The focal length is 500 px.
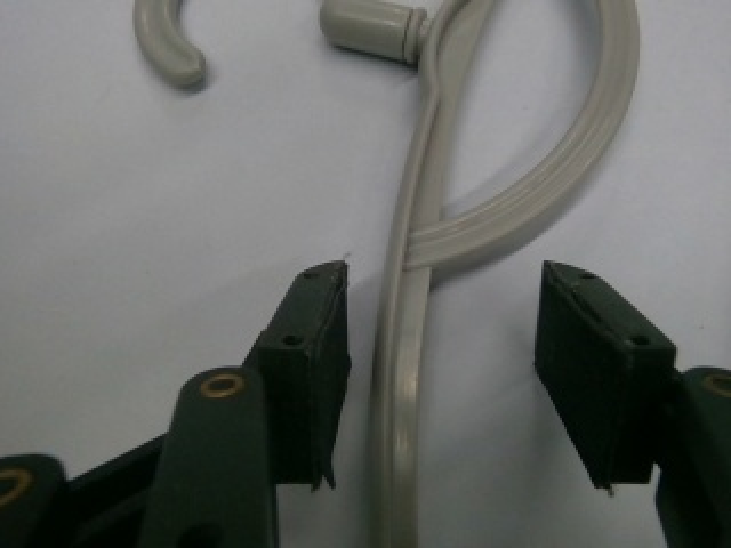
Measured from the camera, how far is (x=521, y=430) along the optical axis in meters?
0.101

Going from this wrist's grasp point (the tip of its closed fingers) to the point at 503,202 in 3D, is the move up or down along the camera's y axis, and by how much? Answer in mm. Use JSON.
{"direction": "up", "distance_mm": 23}

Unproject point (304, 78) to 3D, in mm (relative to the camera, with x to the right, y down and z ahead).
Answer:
(-16, -52, 132)

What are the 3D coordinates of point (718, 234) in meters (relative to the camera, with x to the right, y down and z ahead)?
(0.085, -0.010, 0.113)

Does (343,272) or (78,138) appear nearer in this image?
(343,272)

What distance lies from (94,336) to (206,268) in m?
0.028

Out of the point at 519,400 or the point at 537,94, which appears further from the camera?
the point at 537,94

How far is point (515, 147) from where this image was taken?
0.122 metres

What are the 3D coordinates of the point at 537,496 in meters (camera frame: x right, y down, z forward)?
(0.035, 0.045, 0.097)

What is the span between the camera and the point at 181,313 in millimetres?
113

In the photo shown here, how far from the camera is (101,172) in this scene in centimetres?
12.6

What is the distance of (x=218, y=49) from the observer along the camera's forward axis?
0.137 m

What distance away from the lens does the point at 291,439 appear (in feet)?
0.223

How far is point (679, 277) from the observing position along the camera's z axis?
4.35 inches

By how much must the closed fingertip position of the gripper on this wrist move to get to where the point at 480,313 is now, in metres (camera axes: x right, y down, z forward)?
(0.009, 0.003, -0.002)

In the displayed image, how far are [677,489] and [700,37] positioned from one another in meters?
0.130

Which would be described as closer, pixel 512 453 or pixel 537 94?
pixel 512 453

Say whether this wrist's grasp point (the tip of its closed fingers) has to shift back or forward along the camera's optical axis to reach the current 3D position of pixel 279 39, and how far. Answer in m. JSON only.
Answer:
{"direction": "forward", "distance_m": 0.025}

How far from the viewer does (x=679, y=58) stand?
0.130 m

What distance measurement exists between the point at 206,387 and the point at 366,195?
6.9 cm

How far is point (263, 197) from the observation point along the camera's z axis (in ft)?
0.399

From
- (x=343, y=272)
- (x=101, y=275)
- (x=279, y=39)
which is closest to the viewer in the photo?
(x=343, y=272)

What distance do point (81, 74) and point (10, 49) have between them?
2.3 centimetres

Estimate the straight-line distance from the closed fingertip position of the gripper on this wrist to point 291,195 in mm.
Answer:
44

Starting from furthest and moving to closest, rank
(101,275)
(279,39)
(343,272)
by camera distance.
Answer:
(279,39)
(101,275)
(343,272)

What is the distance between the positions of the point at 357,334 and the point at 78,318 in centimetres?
6.4
